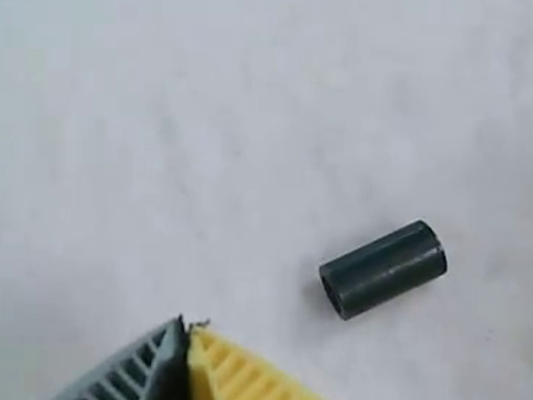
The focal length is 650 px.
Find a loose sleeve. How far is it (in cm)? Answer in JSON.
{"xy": [383, 271], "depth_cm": 19.2}
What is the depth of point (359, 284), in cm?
19.2
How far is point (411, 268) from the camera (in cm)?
19.2
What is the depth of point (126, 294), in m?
0.212
